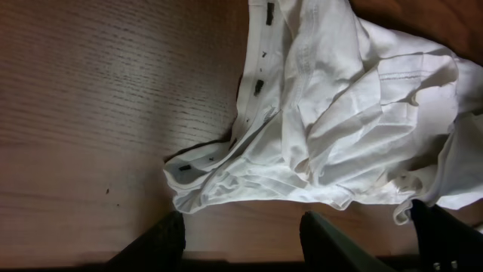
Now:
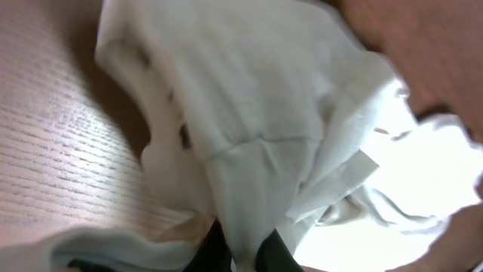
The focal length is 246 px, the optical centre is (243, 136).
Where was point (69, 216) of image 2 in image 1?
[49, 140]
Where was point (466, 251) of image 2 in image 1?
out of view
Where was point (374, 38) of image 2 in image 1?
out of view
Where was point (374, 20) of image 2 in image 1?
out of view
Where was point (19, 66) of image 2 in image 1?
out of view
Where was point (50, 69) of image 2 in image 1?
out of view
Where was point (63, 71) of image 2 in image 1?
out of view
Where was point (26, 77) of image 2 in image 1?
out of view
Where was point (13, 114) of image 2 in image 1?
out of view
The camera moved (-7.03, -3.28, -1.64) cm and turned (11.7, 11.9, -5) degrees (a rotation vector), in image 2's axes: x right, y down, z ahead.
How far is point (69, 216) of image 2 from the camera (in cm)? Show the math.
In image 1: (49, 140)
Lens distortion: small
With the camera's turn undone = (49, 140) rotated by (-11.7, -11.9, 5) degrees = (-59, 174)
Shift in x = -59 - 69 = -128 px
Pixels from centre = -59 - 243 = -302 px
Depth = (focal length · move right - pixels from centre · move ahead) / shift = (246 · (-7.03) - (-302) · (-1.64)) / (-128) = (-1729.38 - 495.28) / (-128) = -2224.66 / (-128) = 17.4 cm
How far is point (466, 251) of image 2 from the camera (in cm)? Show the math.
In image 1: out of view, so can't triangulate
Depth ≈ 49.6 cm
